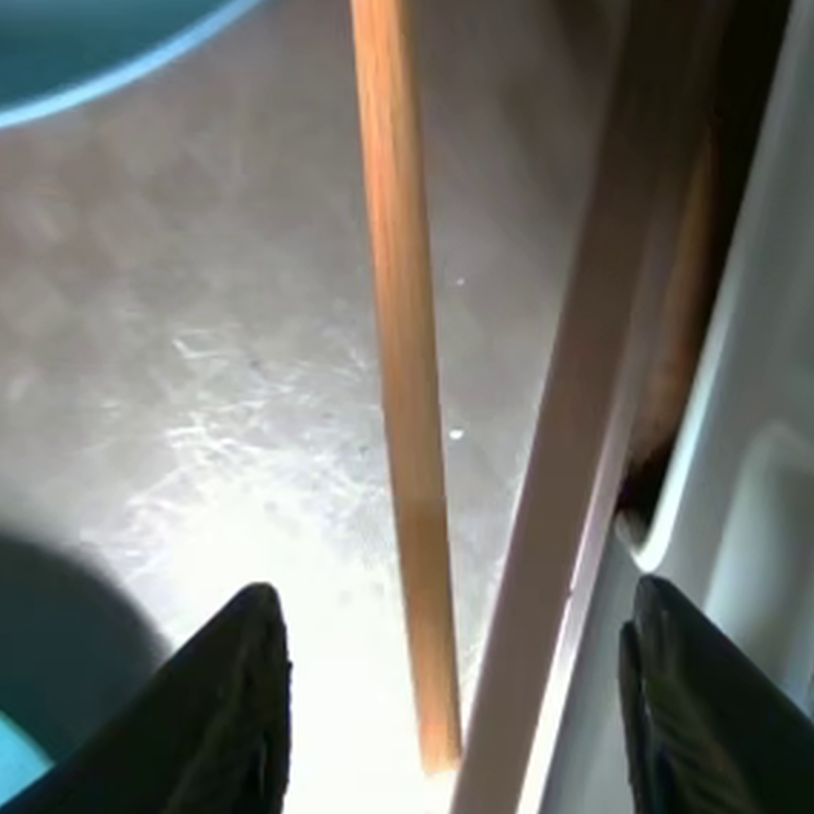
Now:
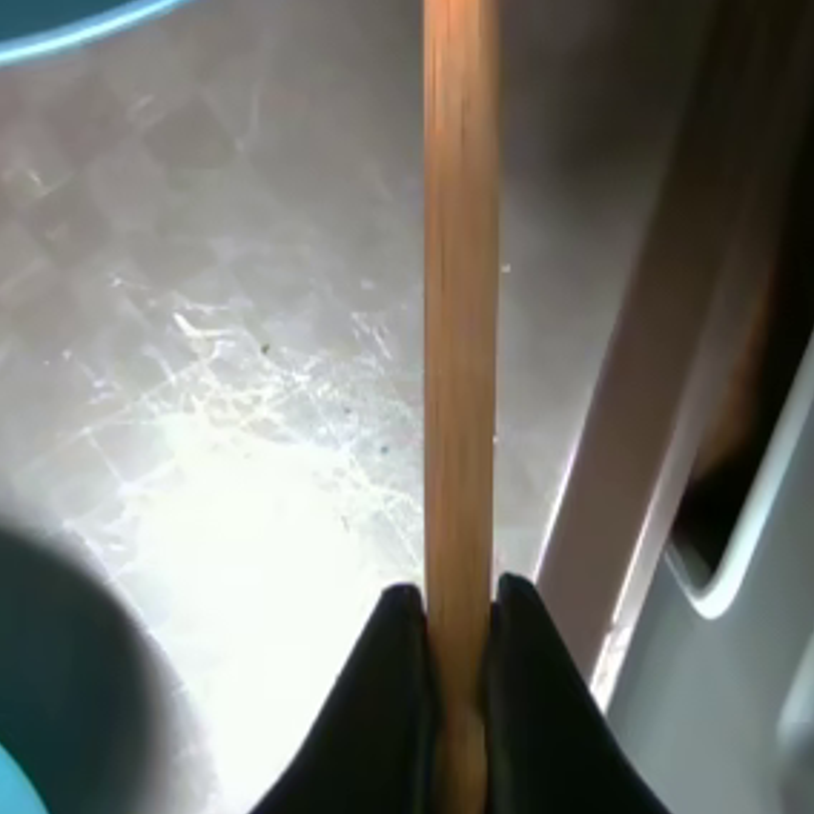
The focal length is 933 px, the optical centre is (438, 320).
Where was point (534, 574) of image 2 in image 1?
[503, 555]
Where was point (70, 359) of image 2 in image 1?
[83, 384]
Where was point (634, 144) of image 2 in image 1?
[562, 167]
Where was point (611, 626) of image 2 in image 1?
[570, 593]
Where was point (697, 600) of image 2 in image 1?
[638, 555]
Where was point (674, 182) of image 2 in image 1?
[599, 197]
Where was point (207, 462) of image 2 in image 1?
[208, 470]
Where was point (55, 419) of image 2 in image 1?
[72, 439]
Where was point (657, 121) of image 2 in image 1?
[580, 146]
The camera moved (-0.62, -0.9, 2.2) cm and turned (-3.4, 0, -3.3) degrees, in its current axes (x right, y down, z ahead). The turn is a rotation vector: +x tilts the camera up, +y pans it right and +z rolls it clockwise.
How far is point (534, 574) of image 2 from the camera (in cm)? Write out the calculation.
Match in image 1: (503, 555)
Lens distortion: small
Without the rotation = (503, 555) rotated by (3.4, 0, 3.3) degrees = (490, 500)
Parallax in y = 500 - 574 = -74 px
Pixels from centre = 500 - 320 = 180 px
Depth = (focal length * move down - pixels from centre * move ahead) / parallax = (933 * (-0.9) - 180 * 2.2) / (-74) = (-839.7 - 396) / (-74) = -1235.7 / (-74) = 16.7 cm
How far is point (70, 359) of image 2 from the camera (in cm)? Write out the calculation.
Match in image 1: (83, 384)
Lens distortion: small
Without the rotation = (83, 384) rotated by (3.4, 0, 3.3) degrees = (82, 308)
Parallax in y = 308 - 359 = -51 px
Pixels from centre = 308 - 320 = -12 px
Depth = (focal length * move down - pixels from centre * move ahead) / parallax = (933 * (-0.9) - (-12) * 2.2) / (-51) = (-839.7 - (-26.4)) / (-51) = -813.3 / (-51) = 15.9 cm
